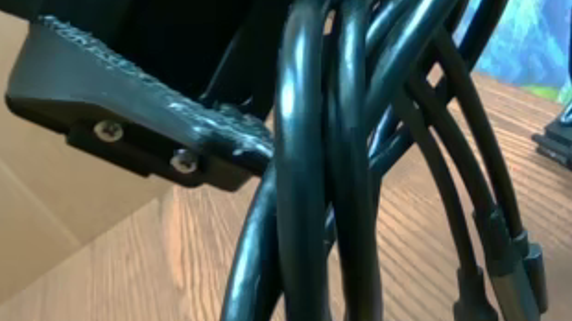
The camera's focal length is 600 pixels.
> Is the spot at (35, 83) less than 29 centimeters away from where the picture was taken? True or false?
true
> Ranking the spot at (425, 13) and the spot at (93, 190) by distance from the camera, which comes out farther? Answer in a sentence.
The spot at (93, 190) is further.
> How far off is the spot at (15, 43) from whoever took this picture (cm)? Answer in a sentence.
The spot at (15, 43) sits about 76.7 centimeters away.
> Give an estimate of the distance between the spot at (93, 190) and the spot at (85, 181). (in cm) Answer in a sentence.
I'd say 1.9 centimeters.
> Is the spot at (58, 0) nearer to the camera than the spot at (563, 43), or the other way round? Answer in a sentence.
The nearer one is the spot at (58, 0).
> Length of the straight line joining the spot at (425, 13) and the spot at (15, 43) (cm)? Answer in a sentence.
My estimate is 79.1 centimeters.
